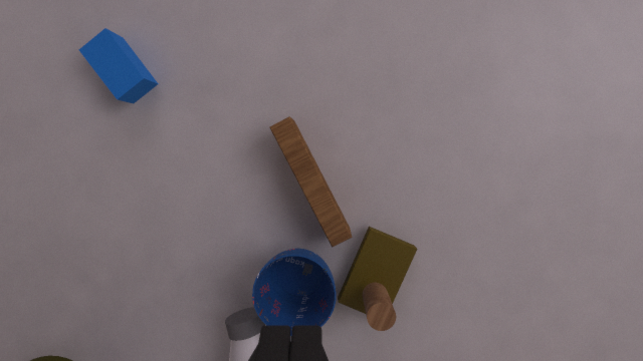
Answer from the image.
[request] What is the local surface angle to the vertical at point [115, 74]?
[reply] About 90 degrees.
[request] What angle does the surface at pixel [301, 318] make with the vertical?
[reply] About 9 degrees.
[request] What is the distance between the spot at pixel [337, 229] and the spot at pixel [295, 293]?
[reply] About 77 mm.
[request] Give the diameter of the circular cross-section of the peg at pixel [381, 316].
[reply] About 21 mm.
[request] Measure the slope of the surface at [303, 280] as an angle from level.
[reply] About 0 degrees.
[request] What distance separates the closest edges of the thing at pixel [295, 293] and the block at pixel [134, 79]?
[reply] About 169 mm.
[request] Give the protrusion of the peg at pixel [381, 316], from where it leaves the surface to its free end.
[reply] About 42 mm.
